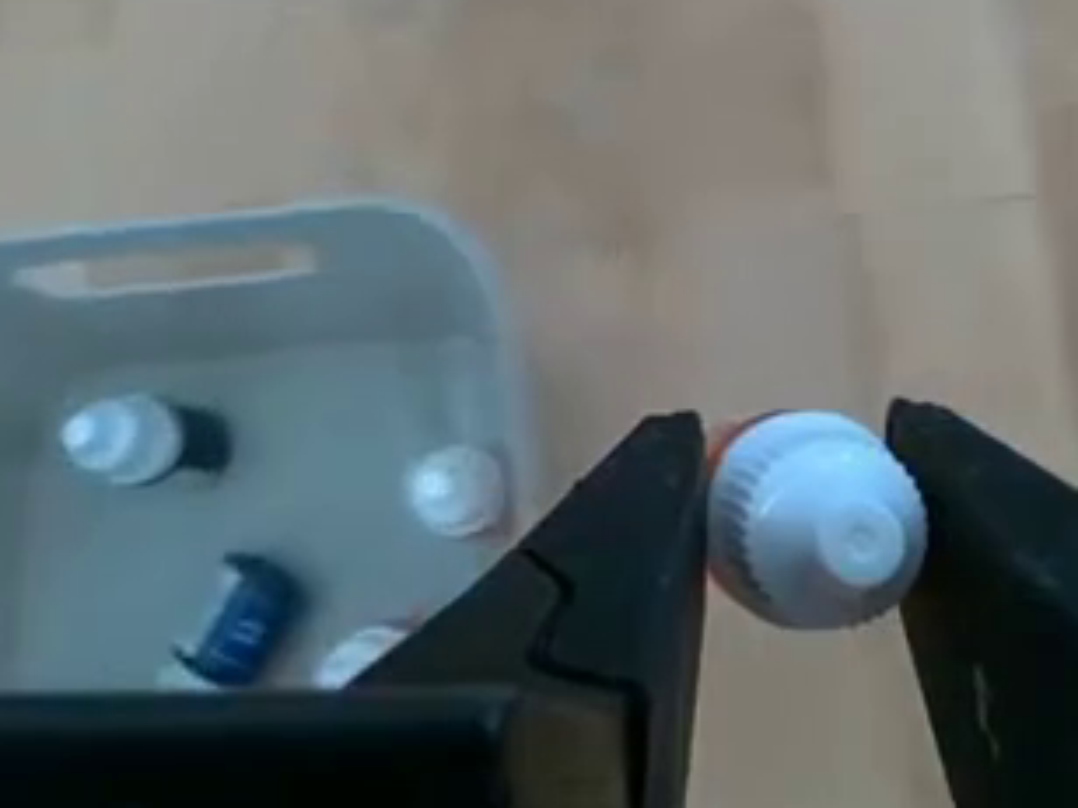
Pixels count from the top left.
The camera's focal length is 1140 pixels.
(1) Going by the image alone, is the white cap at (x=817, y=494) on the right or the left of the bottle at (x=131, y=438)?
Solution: right
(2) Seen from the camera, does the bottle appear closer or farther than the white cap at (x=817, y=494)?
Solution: farther
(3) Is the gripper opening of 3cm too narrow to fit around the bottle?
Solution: no
